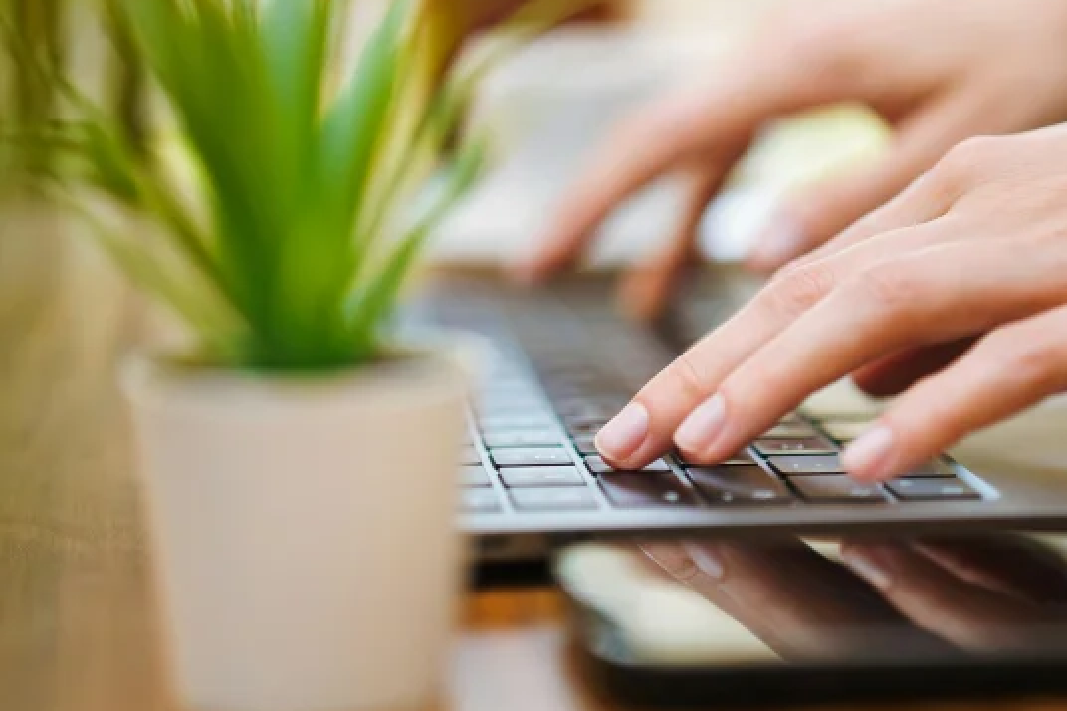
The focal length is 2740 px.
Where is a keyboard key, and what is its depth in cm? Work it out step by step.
Location: (737, 486)
Opposite edges: (687, 474), (791, 492)
Size in pixels = sqrt((791 - 687)^2 + (492 - 474)^2) = 106 px
Actual size ≈ 2.0 cm
Distance from the camera = focal length * actual size / size in pixels = 2740 * 2.0 / 106 = 51.7 cm
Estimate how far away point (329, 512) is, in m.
0.401
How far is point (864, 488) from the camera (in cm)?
51.1
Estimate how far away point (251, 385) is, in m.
0.400
